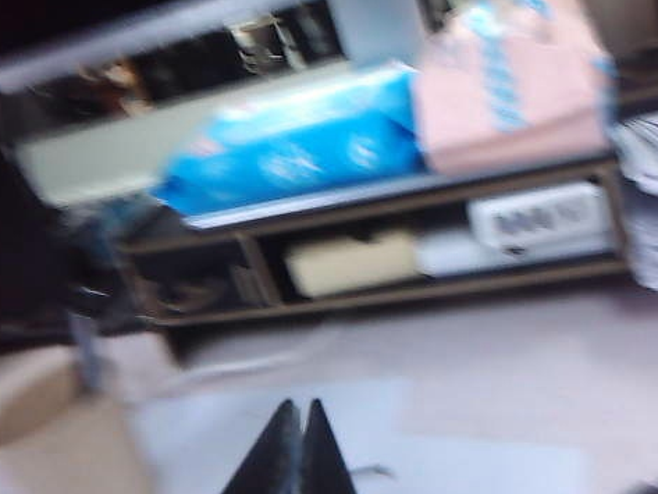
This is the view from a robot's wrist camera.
The blue wet-wipe pack closer than 19 inches to the fingertips? Answer yes or no.
Yes.
